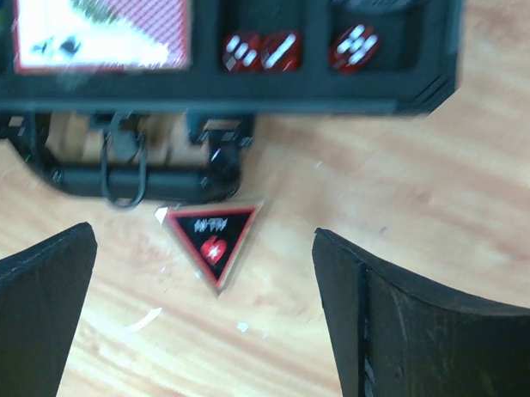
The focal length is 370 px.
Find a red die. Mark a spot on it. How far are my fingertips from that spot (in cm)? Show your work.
Where the fingertips would meet: at (202, 233), depth ≈ 14.9 cm
Red die: at (356, 45), depth ≈ 17.0 cm
Forward = object depth - fingertip depth = 17.0 - 14.9 = 2.1 cm
Right of the fingertips ≈ 7.1 cm
Down from the fingertips ≈ -8.5 cm
Straight-line distance = sqrt(forward^2 + right^2 + down^2) = sqrt(2.1^2 + 7.1^2 + (-8.5)^2) = 11.3 cm
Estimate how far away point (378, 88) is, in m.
0.167
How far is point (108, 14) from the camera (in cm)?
17.4
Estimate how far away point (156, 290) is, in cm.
25.7
